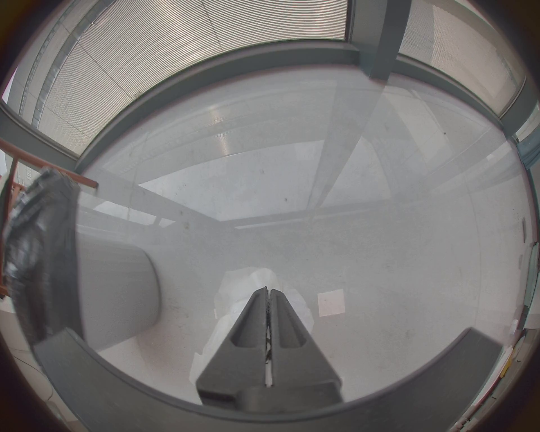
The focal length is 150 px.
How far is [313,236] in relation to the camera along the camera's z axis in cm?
21.7

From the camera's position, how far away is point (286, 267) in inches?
8.39

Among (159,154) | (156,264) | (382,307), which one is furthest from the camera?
(159,154)

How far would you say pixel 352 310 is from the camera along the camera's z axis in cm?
18.0

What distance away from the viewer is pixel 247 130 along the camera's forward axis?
0.933 feet

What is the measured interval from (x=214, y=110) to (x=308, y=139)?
0.266 metres

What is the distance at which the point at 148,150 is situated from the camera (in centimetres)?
33.2

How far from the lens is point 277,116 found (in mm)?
281

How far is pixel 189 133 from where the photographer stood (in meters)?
0.314

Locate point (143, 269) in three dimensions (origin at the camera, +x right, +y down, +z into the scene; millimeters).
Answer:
(-222, 93, 196)

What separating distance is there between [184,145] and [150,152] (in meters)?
0.135

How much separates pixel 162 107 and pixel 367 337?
818 mm

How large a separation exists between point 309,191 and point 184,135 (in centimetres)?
34.5

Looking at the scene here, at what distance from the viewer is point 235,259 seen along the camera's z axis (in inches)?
9.01

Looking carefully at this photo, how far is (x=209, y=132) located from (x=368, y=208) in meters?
0.367

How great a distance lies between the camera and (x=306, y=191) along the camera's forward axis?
235 mm

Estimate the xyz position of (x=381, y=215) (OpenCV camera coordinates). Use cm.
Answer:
(18.3, -0.2, 20.4)

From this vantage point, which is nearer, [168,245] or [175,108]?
[168,245]

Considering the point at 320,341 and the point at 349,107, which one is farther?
the point at 349,107

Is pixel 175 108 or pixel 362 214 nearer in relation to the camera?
pixel 362 214

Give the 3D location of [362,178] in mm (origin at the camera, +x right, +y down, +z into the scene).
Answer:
(160, -65, 222)

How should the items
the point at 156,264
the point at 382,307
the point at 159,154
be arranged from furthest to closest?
1. the point at 159,154
2. the point at 156,264
3. the point at 382,307

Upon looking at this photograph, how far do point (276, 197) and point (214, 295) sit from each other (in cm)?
19.6
